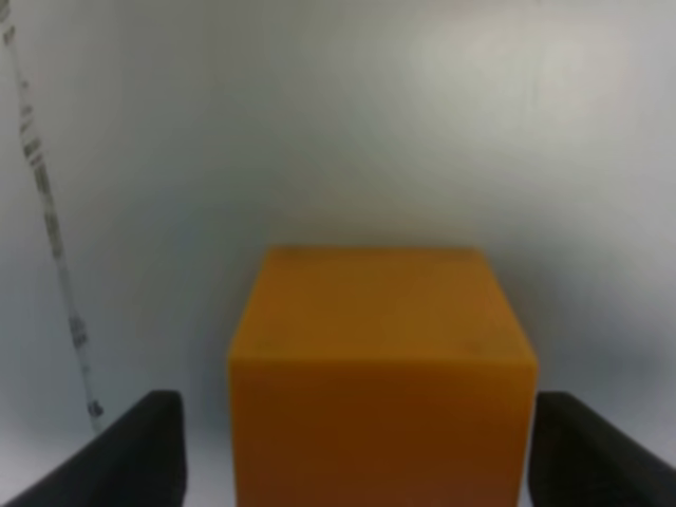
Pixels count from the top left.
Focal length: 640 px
Operator: Depth estimate for the orange block at 380,370, please. Measure in metres. Reply in plain English.
Robot: From the lens, the orange block at 380,370 is about 0.090 m away.
Operator: How much distance lies between the orange block at 380,370 and the spot at pixel 588,359, point to point, in metres? Reply in plain English.
Robot: The segment joining the orange block at 380,370 and the spot at pixel 588,359 has a length of 0.062 m.
Operator: How far is the spot at pixel 390,137 from where the picture was taken, in metres? Reply in plain English.
Robot: The camera sees the spot at pixel 390,137 at a depth of 0.115 m.
Operator: Give the depth of the spot at pixel 588,359 relative to the camera. Measure in metres. Reply in plain English.
Robot: Along the camera's viewing axis, the spot at pixel 588,359 is 0.132 m out.
Operator: Which is further off, the spot at pixel 241,55 or the spot at pixel 149,283? Reply in plain English.
Robot: As for the spot at pixel 241,55 and the spot at pixel 149,283, the farther away is the spot at pixel 149,283.
Operator: For this image, determine the depth of the spot at pixel 66,76. Measure in metres. Reply in plain English.
Robot: From where the picture was taken, the spot at pixel 66,76 is about 0.113 m away.
